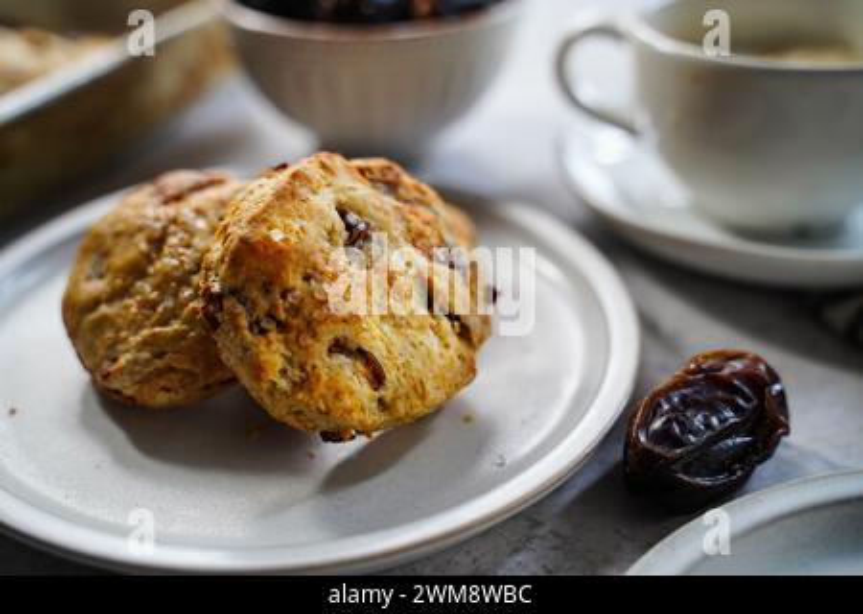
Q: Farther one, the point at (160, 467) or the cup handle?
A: the cup handle
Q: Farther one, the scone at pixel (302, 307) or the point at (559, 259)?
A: the point at (559, 259)
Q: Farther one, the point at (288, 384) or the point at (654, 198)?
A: the point at (654, 198)
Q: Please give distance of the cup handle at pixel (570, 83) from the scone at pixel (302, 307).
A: 20 centimetres
